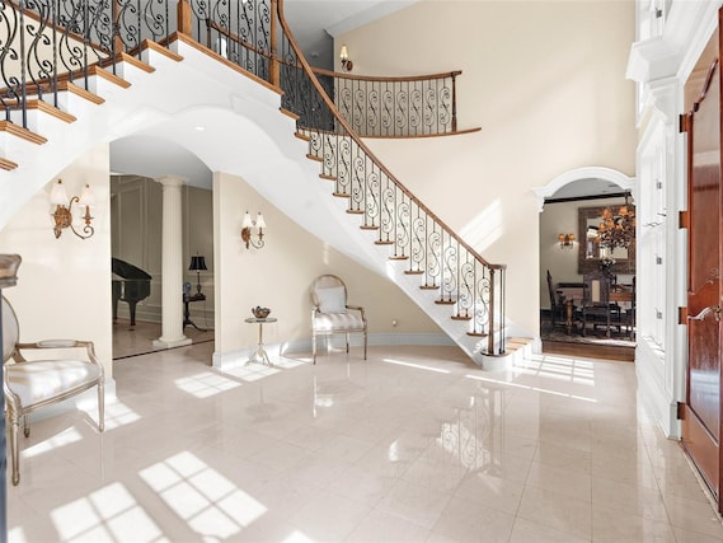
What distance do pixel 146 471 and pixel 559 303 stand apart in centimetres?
788

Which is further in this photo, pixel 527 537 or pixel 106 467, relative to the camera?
pixel 106 467

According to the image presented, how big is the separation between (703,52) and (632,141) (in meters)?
3.09

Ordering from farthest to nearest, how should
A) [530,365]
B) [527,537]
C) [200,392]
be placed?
[530,365] > [200,392] > [527,537]

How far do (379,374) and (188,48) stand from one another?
3659mm

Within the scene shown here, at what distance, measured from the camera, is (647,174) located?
464 cm

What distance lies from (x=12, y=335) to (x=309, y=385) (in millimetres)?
2530

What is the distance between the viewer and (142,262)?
353 inches

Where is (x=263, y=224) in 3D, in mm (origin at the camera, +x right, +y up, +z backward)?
(-1296, 621, -5322)

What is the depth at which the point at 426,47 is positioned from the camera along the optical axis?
6507mm

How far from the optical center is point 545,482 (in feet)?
7.89

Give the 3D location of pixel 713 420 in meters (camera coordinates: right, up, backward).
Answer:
(1.97, -0.83, -2.33)

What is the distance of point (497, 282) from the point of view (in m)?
5.84

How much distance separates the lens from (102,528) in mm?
1942

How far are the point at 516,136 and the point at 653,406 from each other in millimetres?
3854

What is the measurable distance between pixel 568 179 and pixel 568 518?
4606mm

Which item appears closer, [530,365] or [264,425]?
[264,425]

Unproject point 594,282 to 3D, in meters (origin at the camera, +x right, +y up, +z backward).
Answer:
(3.74, -0.18, -6.66)

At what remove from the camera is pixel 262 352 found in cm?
521

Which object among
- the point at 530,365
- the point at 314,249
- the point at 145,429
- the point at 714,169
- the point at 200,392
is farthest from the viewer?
the point at 314,249

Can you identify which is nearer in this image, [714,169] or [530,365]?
[714,169]

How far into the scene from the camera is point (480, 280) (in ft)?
19.5

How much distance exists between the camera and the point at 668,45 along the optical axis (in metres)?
2.91
